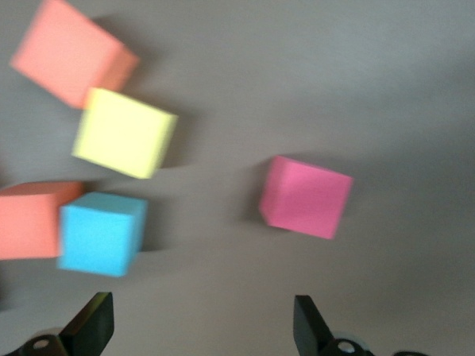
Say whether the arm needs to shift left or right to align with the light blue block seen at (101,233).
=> left
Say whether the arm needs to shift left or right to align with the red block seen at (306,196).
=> right
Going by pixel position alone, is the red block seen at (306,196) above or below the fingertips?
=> above
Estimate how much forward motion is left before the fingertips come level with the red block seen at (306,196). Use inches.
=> around 5 inches
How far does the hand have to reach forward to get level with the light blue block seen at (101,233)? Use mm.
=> around 115 millimeters
